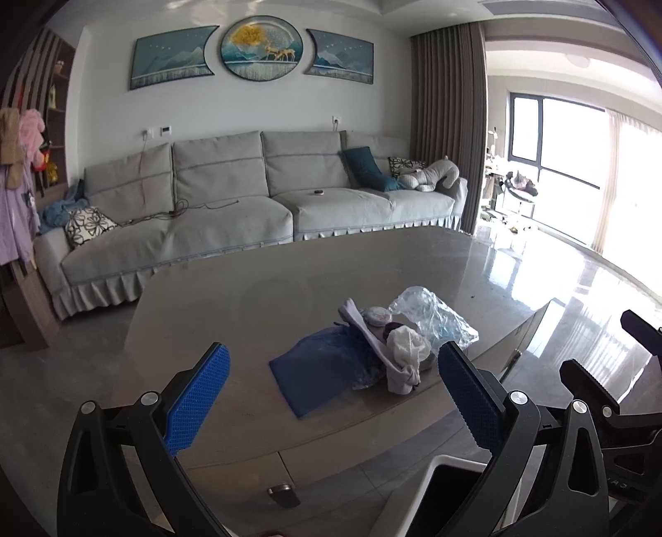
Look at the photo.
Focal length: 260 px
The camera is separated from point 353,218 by 1.61 m.
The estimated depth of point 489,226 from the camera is 2.80 m.
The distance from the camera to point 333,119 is 2.13 m.
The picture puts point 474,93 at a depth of 1.68 m.
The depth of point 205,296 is 0.57 m.
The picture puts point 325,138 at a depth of 2.01 m.
